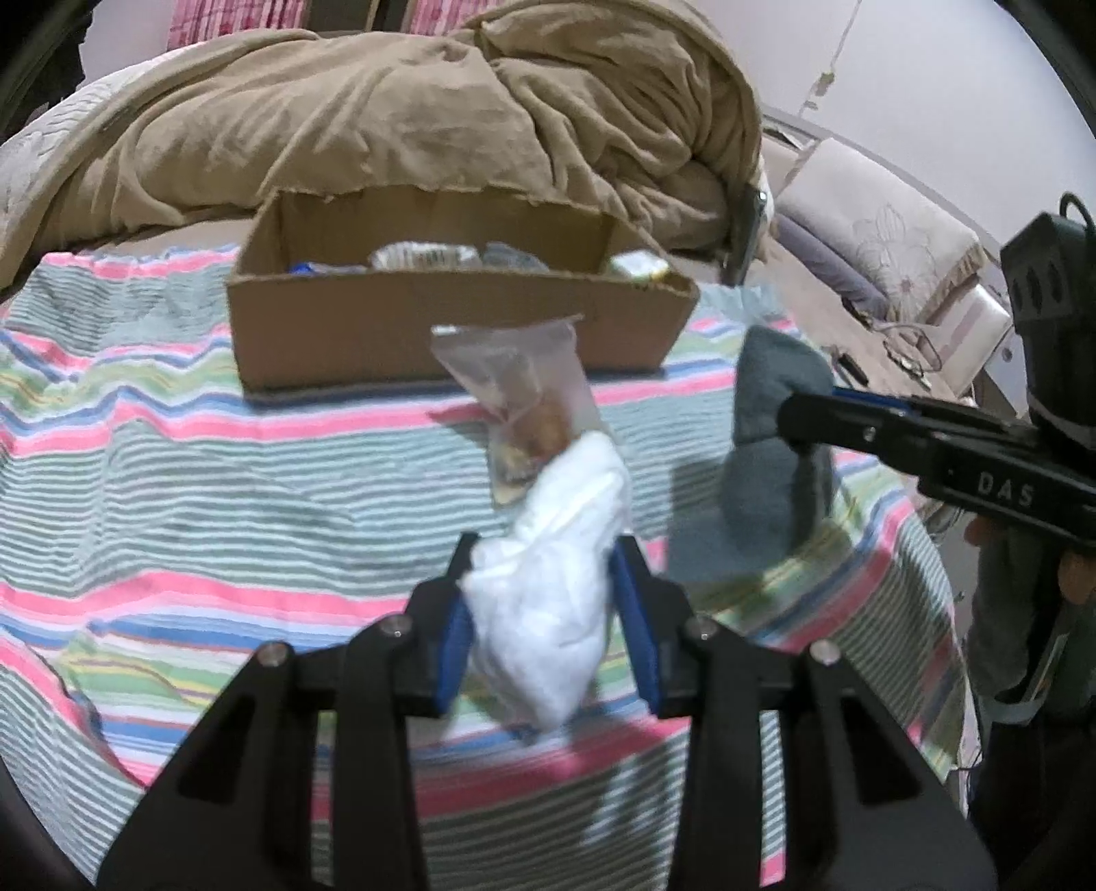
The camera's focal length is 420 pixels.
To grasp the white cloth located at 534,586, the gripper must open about 38 mm.
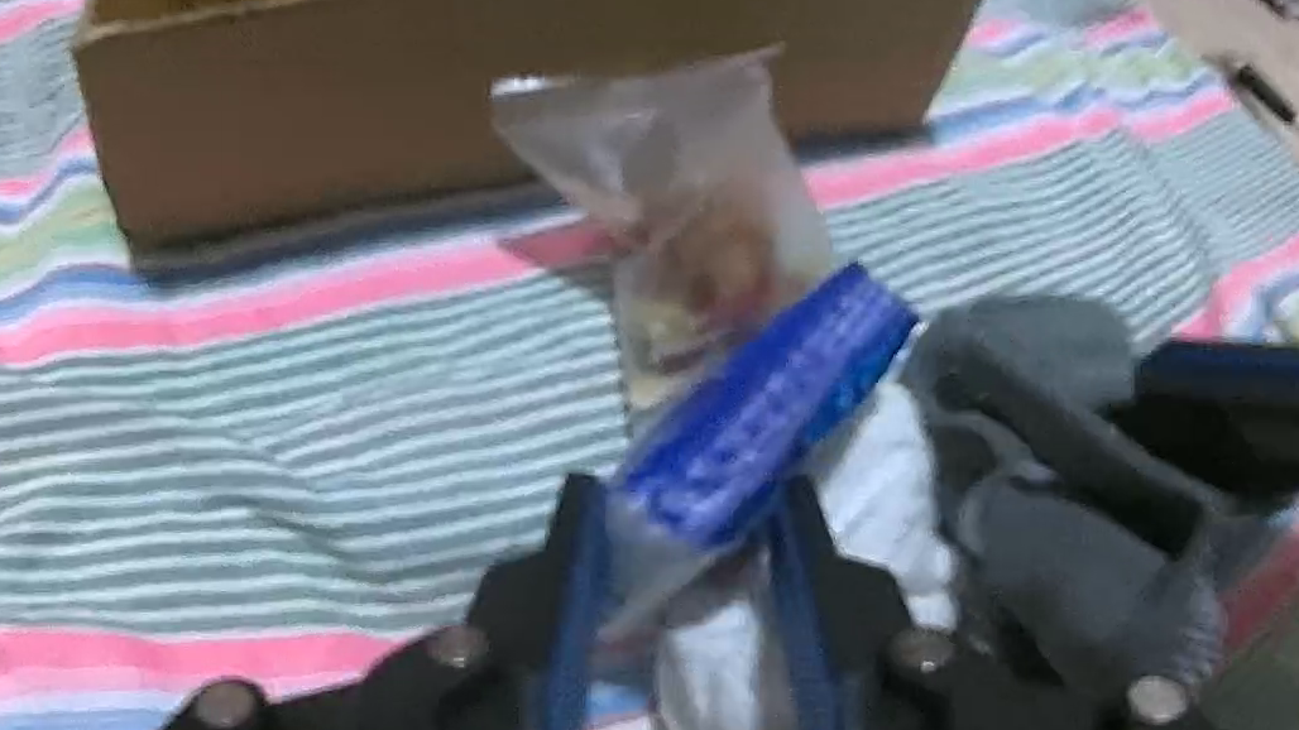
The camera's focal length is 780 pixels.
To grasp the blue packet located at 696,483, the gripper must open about 22 mm.
